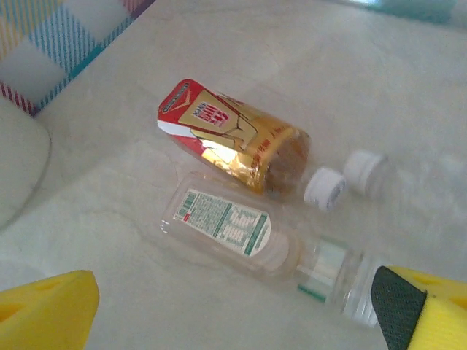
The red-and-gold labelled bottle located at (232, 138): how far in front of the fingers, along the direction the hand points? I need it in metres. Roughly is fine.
0.15 m.
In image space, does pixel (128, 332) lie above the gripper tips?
No.
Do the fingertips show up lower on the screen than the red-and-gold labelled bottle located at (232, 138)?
Yes.
